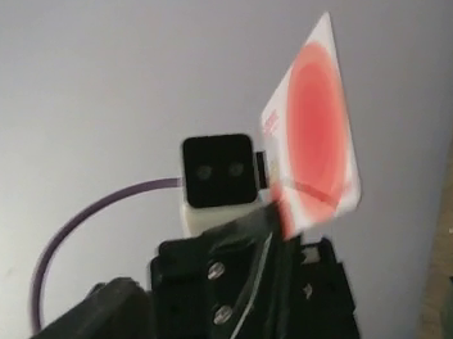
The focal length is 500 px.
What distance is the red-circle card seen at (306, 122) from the robot's fingertips?
(A) 7.0 centimeters
(B) 4.7 centimeters
A
